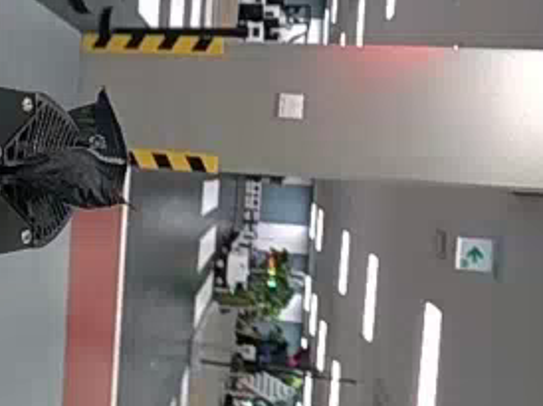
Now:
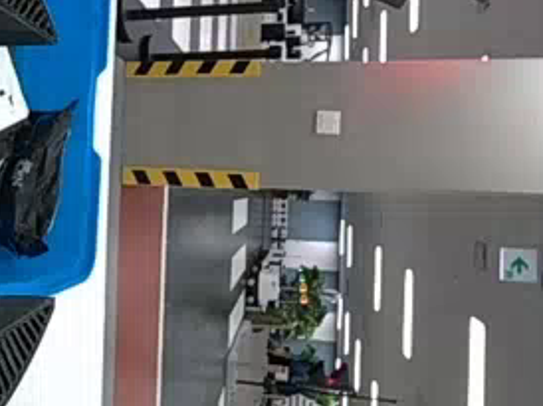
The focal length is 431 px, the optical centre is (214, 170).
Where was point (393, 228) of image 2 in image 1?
[361, 214]
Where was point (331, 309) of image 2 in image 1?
[299, 292]
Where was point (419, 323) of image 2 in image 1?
[380, 307]
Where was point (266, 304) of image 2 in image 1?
[234, 285]
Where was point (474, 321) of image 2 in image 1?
[430, 307]
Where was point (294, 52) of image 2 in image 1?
[272, 34]
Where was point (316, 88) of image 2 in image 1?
[281, 69]
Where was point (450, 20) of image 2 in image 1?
[425, 8]
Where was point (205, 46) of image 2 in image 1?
[176, 22]
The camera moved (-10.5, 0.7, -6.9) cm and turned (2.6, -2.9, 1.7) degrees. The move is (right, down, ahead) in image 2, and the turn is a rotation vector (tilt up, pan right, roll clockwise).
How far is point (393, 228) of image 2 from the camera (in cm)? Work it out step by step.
Match in image 1: (361, 214)
Lens distortion: small
With the camera's turn undone = (361, 214) rotated by (-2.6, 2.9, -1.7) degrees = (388, 230)
Disparity in x = 388 - 393 = -5 px, too small to triangulate
Estimated depth ~ 617.9 cm
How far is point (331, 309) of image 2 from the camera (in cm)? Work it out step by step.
Match in image 1: (299, 292)
Lens distortion: small
With the camera's turn undone = (299, 292) rotated by (-2.6, 2.9, -1.7) degrees = (327, 312)
Disparity in x = 327 - 331 = -4 px, too small to triangulate
Estimated depth ~ 782.9 cm
